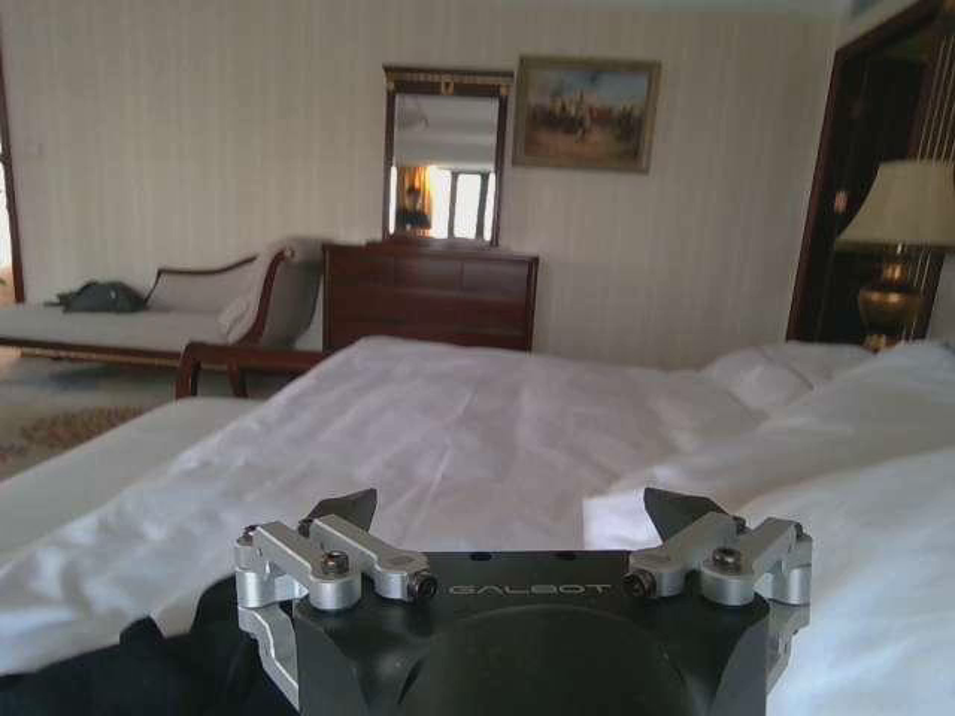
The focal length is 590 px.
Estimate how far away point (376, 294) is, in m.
3.131
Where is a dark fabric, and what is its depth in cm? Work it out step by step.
Position in the image: (111, 297)
Opposite edges: (57, 297), (142, 297)
Size in the image = 142 - 57 = 85 px
Physical size ≈ 47.2 cm
Depth = focal length · physical size / size in the image = 590 · 47.2 / 85 = 327.6 cm
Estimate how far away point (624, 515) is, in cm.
38.3
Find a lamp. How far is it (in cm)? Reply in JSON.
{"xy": [906, 212], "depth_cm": 205.2}
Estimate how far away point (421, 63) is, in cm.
330.7
